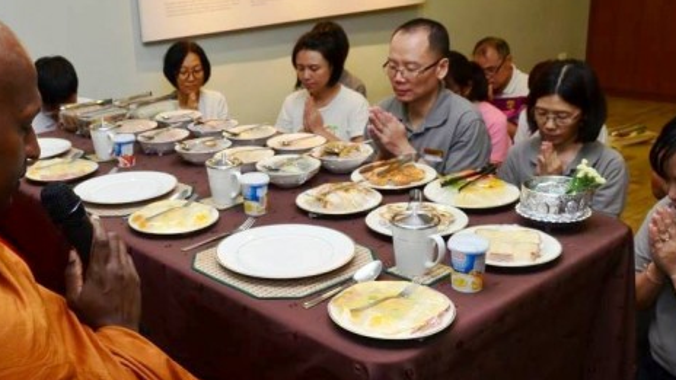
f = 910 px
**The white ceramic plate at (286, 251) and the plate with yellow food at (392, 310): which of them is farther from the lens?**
The white ceramic plate is further.

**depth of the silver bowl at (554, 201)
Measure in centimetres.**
It's 185.9 centimetres away.

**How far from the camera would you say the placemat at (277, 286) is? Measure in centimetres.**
173.0 centimetres, roughly.

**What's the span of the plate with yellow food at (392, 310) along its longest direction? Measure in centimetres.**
22.0 centimetres or so.

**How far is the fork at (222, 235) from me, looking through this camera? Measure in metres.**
Looks like 1.977 metres.

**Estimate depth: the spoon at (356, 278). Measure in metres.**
I'd estimate 1.713 metres.

